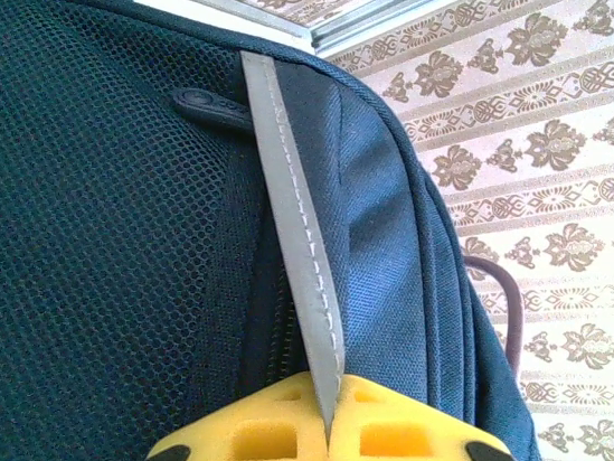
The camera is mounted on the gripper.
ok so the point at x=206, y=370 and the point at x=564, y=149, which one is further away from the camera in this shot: the point at x=564, y=149
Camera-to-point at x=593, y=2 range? about 527 mm
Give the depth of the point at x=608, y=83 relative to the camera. about 531 mm
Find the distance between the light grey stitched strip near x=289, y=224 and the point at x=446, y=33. about 645 mm
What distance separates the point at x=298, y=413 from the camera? about 73 mm
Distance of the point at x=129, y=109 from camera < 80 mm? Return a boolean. false
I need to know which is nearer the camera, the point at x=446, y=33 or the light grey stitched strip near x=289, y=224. the light grey stitched strip near x=289, y=224
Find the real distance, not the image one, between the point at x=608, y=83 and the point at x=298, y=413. about 632 mm
